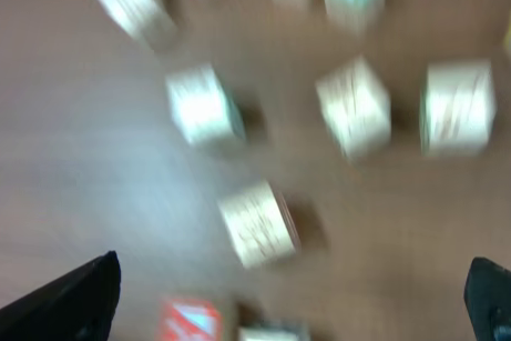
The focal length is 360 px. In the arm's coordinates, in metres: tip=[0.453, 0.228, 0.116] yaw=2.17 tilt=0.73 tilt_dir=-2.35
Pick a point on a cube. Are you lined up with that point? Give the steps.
Cube: at (457, 113)
Where the gripper would land, going straight down: (329, 259)
Error right in the image ≈ 0.074 m
Error up in the image ≈ 0.076 m
Image right, in the arm's axes = (cos(yaw), sin(yaw)) = (cos(2.17), sin(2.17)) = (-0.564, 0.826)
Image up, in the arm's axes = (-sin(yaw), cos(yaw)) = (-0.826, -0.564)
Move = error right * image right + error up * image up = 0.074 * (-0.564, 0.826) + 0.076 * (-0.826, -0.564) = (-0.105, 0.018) m
New position = tip + move = (0.453, 0.228) + (-0.105, 0.018) = (0.348, 0.246) m
Length of the move = sqrt((-0.105)^2 + 0.018^2) = 0.107 m
Lined up (within 0.02 m)? 0.107 >= 0.02, so no
